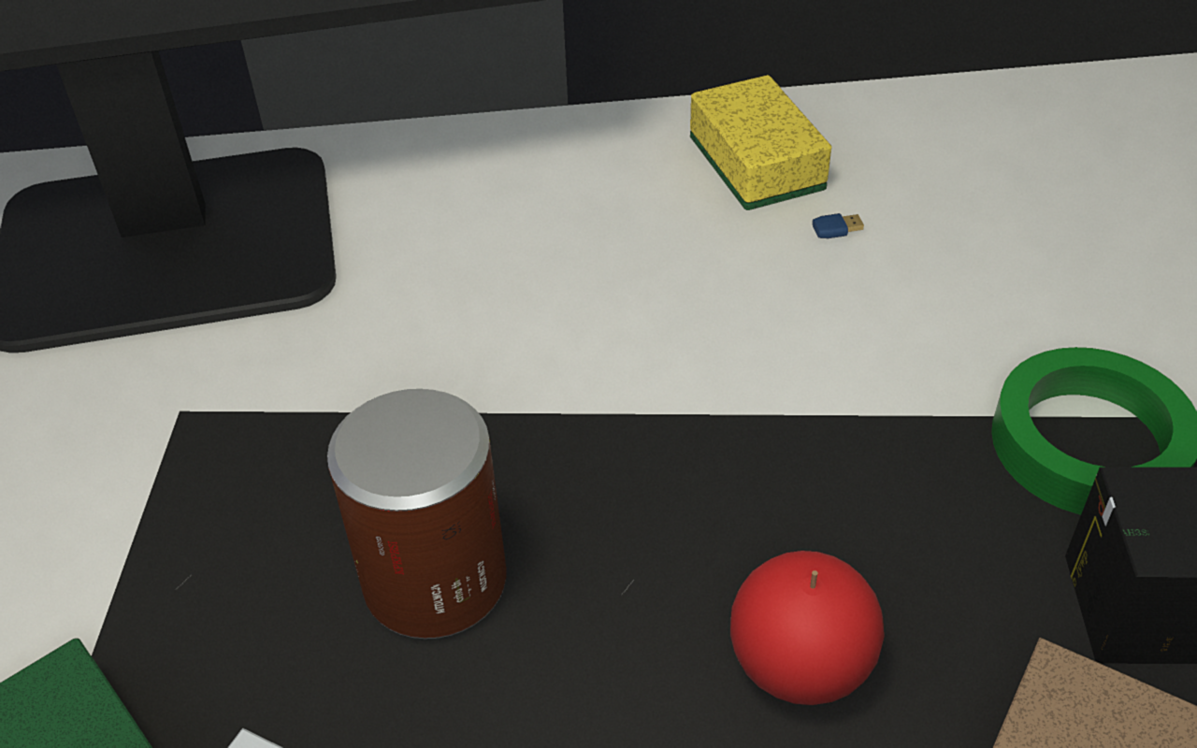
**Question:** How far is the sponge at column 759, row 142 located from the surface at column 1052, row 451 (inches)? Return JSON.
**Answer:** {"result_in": 11.8}

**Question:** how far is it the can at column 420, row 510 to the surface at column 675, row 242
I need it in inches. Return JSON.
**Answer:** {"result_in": 13.7}

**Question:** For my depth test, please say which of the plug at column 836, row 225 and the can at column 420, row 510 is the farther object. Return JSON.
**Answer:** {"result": "plug"}

